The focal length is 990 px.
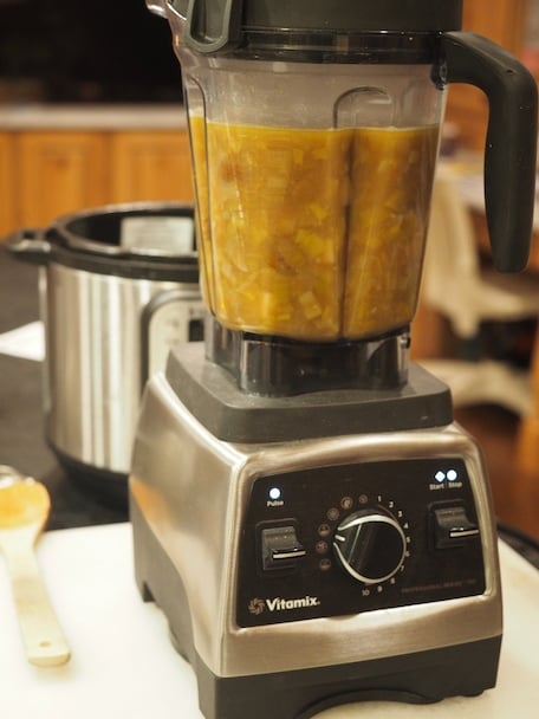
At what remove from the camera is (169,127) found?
4.17 m

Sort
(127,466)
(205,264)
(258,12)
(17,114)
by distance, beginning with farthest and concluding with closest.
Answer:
(17,114), (127,466), (205,264), (258,12)

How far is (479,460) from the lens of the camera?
69cm

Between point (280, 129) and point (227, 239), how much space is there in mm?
89

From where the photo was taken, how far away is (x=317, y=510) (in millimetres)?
649

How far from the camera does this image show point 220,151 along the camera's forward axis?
0.67 metres

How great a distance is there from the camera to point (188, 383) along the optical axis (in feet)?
2.39

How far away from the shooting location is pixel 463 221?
312cm

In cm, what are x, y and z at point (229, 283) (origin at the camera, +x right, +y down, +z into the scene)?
(-3, -5, 70)

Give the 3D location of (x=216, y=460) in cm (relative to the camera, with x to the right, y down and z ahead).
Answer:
(-3, 7, 65)

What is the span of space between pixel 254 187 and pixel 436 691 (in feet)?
1.23

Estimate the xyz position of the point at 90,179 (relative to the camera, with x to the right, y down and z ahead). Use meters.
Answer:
(-0.75, -0.76, 4.17)

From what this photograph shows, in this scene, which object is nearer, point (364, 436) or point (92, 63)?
point (364, 436)

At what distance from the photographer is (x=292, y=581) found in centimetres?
65

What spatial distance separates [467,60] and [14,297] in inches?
44.7

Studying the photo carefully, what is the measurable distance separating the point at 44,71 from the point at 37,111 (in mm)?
437

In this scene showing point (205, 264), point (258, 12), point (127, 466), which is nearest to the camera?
point (258, 12)

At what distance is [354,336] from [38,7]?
415 centimetres

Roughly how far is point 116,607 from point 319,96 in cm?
44

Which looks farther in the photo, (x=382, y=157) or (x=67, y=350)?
(x=67, y=350)

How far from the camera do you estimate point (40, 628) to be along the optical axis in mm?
750

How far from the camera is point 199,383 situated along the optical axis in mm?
711
